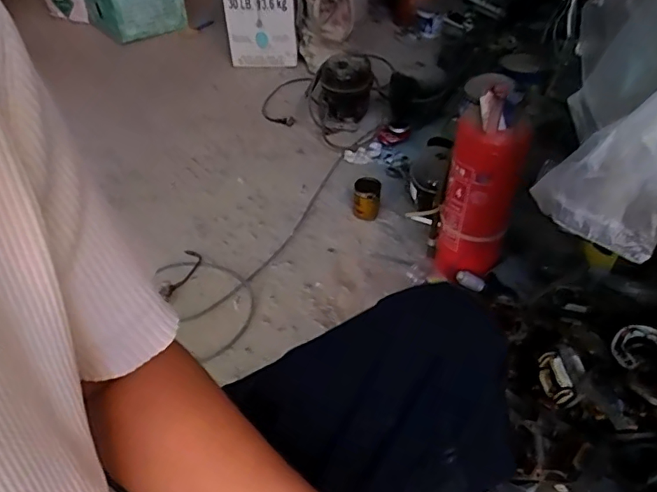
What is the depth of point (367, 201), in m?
1.209
